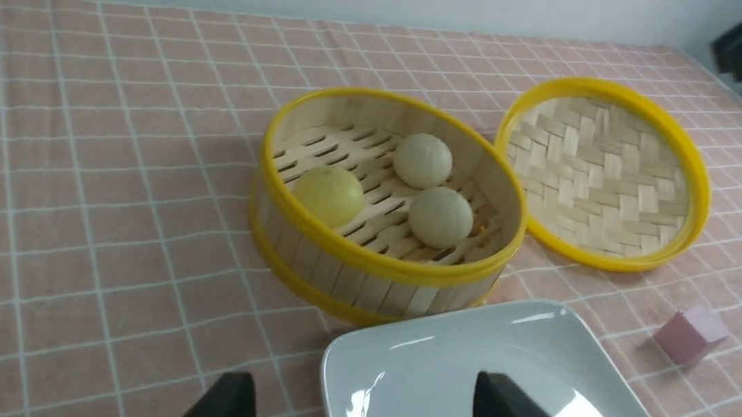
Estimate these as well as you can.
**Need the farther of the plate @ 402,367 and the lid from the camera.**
lid

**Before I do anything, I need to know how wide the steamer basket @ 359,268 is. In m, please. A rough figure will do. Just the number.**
0.19

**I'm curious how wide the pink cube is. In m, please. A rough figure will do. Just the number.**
0.05

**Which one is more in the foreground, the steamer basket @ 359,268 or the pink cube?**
steamer basket

